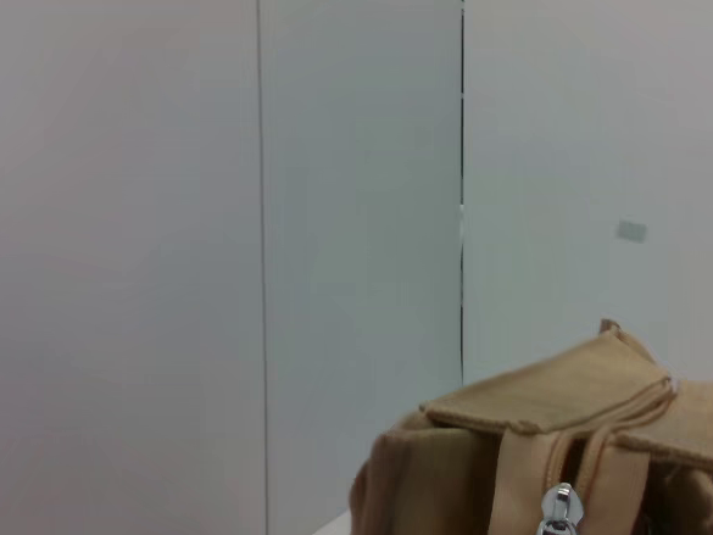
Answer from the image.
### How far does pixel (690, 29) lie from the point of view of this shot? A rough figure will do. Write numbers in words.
seven hundred eighty-two millimetres

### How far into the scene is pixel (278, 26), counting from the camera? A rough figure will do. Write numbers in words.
five hundred ninety-one millimetres

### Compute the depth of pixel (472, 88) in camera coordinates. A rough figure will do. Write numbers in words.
nine hundred nine millimetres

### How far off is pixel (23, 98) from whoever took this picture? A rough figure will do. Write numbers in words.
three hundred ninety-seven millimetres

